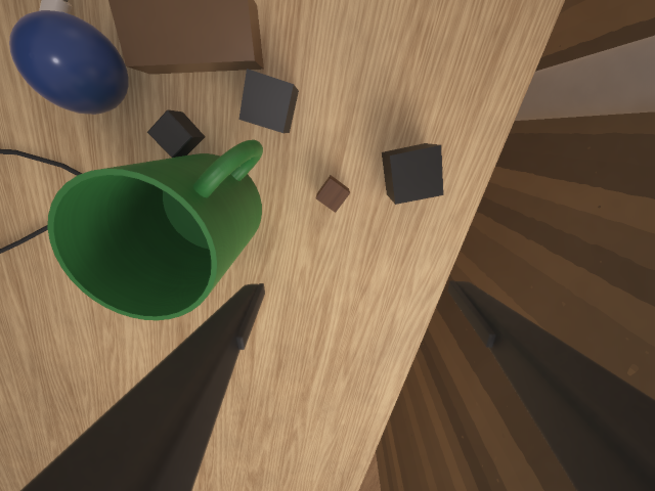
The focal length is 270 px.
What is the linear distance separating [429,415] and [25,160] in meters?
0.92

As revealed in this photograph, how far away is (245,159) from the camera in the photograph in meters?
0.15

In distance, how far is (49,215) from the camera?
0.14m

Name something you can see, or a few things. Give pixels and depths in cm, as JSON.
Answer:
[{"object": "mug", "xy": [154, 233], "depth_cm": 22.4}, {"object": "cube", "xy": [333, 193], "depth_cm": 21.9}, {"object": "ball", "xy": [69, 61], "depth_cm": 16.0}, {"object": "block", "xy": [188, 35], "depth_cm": 17.6}]

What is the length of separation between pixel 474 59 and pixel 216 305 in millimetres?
309

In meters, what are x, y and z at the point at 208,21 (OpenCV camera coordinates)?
(-0.075, -0.140, 0.173)

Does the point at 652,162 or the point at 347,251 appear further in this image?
the point at 652,162

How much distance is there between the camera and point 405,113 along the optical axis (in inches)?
8.43

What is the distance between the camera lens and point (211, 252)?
0.15m

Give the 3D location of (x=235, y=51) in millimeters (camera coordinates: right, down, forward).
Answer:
(-59, -126, 178)

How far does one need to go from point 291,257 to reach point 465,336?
57.8cm

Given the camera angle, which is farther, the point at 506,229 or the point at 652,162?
the point at 506,229

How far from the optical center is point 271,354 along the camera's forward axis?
1.013 feet

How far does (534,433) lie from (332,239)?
480mm

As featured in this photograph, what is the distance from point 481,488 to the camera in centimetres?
52.2

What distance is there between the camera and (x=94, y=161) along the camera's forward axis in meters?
0.23

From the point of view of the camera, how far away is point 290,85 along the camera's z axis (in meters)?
0.18

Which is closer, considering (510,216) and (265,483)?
(265,483)
